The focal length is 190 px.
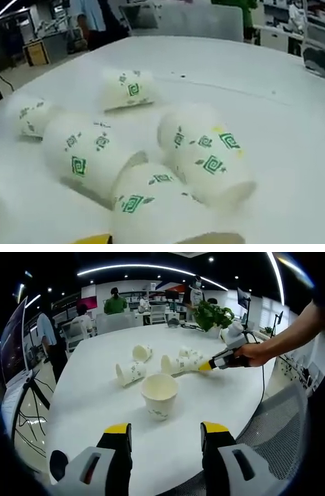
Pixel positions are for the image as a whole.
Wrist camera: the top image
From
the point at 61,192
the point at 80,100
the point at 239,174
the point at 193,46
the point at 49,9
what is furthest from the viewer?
the point at 49,9

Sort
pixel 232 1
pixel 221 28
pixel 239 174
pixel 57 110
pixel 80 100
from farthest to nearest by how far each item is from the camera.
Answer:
pixel 232 1
pixel 221 28
pixel 80 100
pixel 57 110
pixel 239 174

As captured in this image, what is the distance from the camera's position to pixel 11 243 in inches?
4.41

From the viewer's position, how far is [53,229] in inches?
5.29

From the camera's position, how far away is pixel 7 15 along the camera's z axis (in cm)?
371.8

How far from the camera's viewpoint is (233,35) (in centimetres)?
83.6

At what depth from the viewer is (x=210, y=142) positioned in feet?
0.469

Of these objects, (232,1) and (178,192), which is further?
(232,1)

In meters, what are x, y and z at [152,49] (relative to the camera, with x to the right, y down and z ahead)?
(-0.026, -0.275, 0.699)

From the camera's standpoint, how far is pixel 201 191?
0.128m

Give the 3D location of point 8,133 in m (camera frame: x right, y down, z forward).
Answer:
(-0.285, 0.017, 0.275)

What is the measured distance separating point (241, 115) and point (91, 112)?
9.80 inches

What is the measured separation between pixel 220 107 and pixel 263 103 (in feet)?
0.310

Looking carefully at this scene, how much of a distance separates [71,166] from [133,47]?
27.63 inches

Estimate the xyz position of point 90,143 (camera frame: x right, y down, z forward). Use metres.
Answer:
(-0.060, 0.018, 0.153)

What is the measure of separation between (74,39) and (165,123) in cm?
520.1

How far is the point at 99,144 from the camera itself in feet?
0.500

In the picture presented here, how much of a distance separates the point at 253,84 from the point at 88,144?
0.379 m

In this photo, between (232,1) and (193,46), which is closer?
(193,46)

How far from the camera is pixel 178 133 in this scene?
161 millimetres

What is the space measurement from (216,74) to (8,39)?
6342 mm

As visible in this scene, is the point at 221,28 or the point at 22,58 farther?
the point at 22,58

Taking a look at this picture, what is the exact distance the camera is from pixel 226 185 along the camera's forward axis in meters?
0.123
